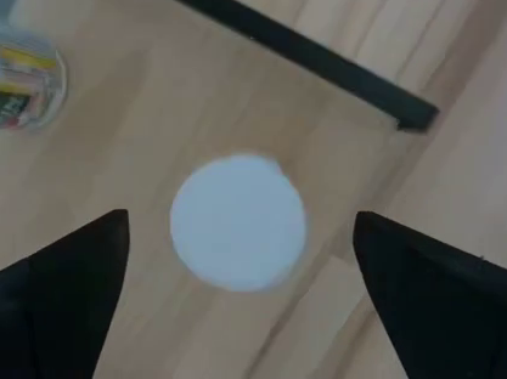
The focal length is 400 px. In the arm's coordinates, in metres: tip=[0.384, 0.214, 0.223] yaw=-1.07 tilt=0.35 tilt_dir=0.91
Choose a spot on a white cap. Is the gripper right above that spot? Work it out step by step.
White cap: pixel (236, 221)
Going straight down, the gripper lands at: (253, 221)
Offset right in the picture ~ -0.006 m
Offset up in the picture ~ 0.000 m
Picture right, in the arm's axes = (cos(yaw), sin(yaw)) = (cos(-1.07), sin(-1.07)) = (0.480, -0.877)
Picture up, in the arm's axes = (-sin(yaw), cos(yaw)) = (0.877, 0.480)
Move = offset right * picture right + offset up * picture up = -0.006 * (0.480, -0.877) + 0.000 * (0.877, 0.480) = (-0.003, 0.005) m
New position = tip + move = (0.384, 0.214) + (-0.003, 0.005) = (0.381, 0.219) m
Distance to move = sqrt((-0.003)**2 + 0.005**2) = 0.006 m
Lined up (within 0.02 m)? 0.006 < 0.02, so yes
